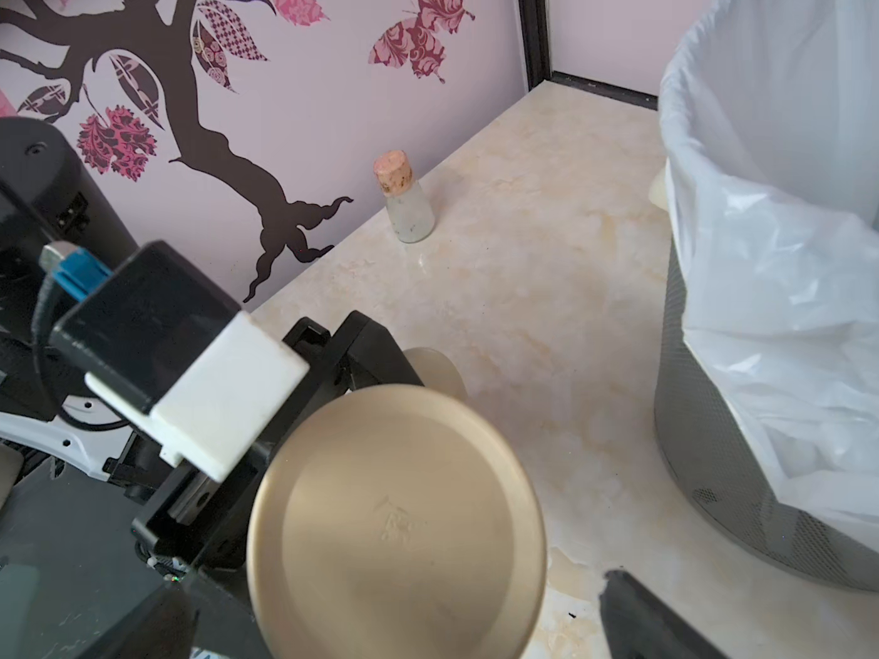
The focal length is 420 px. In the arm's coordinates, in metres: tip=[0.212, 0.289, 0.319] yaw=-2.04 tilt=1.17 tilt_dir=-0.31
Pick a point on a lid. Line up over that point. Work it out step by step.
Lid: at (396, 552)
Going straight down, the gripper lands at: (423, 617)
Error right in the image ≈ -0.005 m
Error up in the image ≈ 0.014 m
Image right, in the arm's axes = (cos(yaw), sin(yaw)) = (cos(-2.04), sin(-2.04)) = (-0.452, -0.892)
Image up, in the arm's axes = (-sin(yaw), cos(yaw)) = (0.892, -0.452)
Move = error right * image right + error up * image up = -0.005 * (-0.452, -0.892) + 0.014 * (0.892, -0.452) = (0.015, -0.002) m
Goal = tip + move = (0.212, 0.289) + (0.015, -0.002) = (0.227, 0.287) m
Length of the move = sqrt(0.015^2 + (-0.002)^2) = 0.015 m
Lined up before the move (within 0.02 m)? 0.015 < 0.02, so yes
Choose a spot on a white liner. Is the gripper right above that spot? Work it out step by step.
White liner: at (787, 326)
Going straight down, the gripper lands at: (423, 617)
Error right in the image ≈ 0.116 m
Error up in the image ≈ 0.069 m
Image right, in the arm's axes = (cos(yaw), sin(yaw)) = (cos(-2.04), sin(-2.04)) = (-0.452, -0.892)
Image up, in the arm's axes = (-sin(yaw), cos(yaw)) = (0.892, -0.452)
Move = error right * image right + error up * image up = 0.116 * (-0.452, -0.892) + 0.069 * (0.892, -0.452) = (0.009, -0.135) m
Goal = tip + move = (0.212, 0.289) + (0.009, -0.135) = (0.221, 0.154) m
Length of the move = sqrt(0.009^2 + (-0.135)^2) = 0.135 m
Lined up (within 0.02 m)? 0.135 >= 0.02, so no
